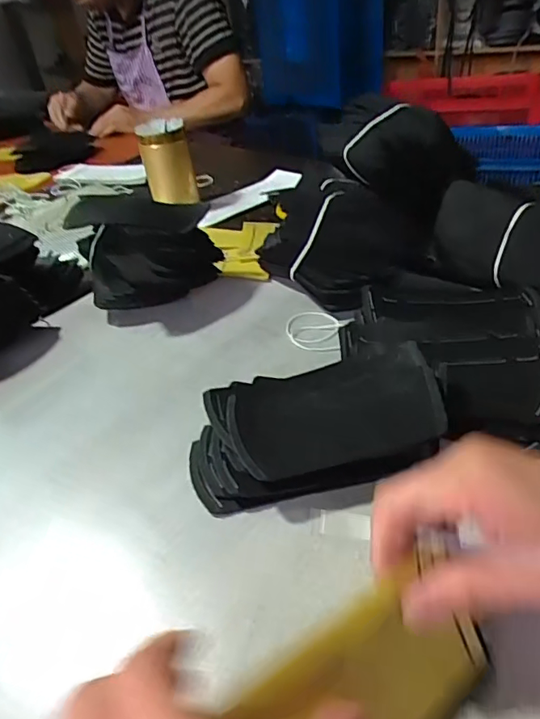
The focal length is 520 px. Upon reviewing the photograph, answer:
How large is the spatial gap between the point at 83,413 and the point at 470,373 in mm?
307

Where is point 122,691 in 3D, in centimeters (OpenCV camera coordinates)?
(-5.0, 11.3, 17.8)

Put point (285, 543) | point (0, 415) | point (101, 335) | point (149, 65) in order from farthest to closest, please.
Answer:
point (149, 65)
point (101, 335)
point (0, 415)
point (285, 543)

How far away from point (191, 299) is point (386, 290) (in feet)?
0.710

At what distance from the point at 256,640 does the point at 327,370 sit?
0.656 feet

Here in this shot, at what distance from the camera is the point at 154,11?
126.1 centimetres

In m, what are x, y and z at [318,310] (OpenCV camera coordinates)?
(0.049, -0.049, 0.521)

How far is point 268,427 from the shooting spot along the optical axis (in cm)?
34.7

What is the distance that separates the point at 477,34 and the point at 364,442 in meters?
2.733

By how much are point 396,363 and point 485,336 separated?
80mm

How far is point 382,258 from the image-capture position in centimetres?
50.9

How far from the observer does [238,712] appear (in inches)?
8.24

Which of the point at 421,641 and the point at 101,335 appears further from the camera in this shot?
the point at 101,335

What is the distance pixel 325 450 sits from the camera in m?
0.337

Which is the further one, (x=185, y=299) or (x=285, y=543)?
(x=185, y=299)

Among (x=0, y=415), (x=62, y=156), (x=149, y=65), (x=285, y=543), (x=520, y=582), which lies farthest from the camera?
(x=149, y=65)

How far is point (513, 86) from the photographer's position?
224.5 cm

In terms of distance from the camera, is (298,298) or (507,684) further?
(298,298)

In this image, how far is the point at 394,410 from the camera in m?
0.350

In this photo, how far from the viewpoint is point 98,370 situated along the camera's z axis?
478mm

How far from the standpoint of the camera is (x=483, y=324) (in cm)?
41.4

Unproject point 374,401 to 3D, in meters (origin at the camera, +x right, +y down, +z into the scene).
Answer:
(0.072, 0.029, 0.359)

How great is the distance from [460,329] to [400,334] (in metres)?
0.049
